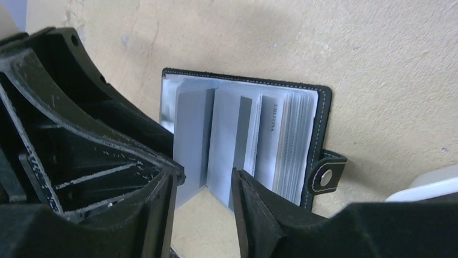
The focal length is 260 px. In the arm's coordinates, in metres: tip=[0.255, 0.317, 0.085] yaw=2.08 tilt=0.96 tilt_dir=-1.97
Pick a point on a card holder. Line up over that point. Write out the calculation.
Card holder: pixel (326, 163)
Going straight down, the gripper lands at: (266, 160)
Gap right in the image ≈ 0.056 m
Gap up in the image ≈ 0.011 m
Image right, in the arm's axes = (cos(yaw), sin(yaw)) = (cos(2.08), sin(2.08)) = (-0.487, 0.873)
Image up, in the arm's axes = (-sin(yaw), cos(yaw)) = (-0.873, -0.487)
Move = gap right · image right + gap up · image up = 0.056 · (-0.487, 0.873) + 0.011 · (-0.873, -0.487) = (-0.037, 0.044) m
New position = tip + move = (0.255, 0.317) + (-0.037, 0.044) = (0.218, 0.361) m
Distance to move = √((-0.037)² + 0.044²) = 0.057 m
Lined up already (within 0.02 m)? 0.057 ≥ 0.02, so no
